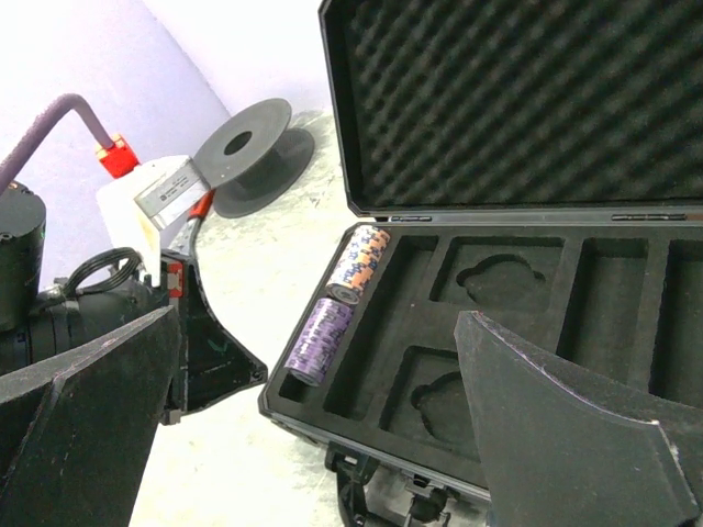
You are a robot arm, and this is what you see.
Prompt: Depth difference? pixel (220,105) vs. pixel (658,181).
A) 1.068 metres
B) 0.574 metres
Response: B

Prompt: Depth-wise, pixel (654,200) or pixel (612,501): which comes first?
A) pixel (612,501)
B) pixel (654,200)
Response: A

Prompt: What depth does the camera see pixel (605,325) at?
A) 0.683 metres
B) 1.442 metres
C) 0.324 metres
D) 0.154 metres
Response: C

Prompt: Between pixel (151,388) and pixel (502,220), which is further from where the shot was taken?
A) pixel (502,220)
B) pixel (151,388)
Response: A

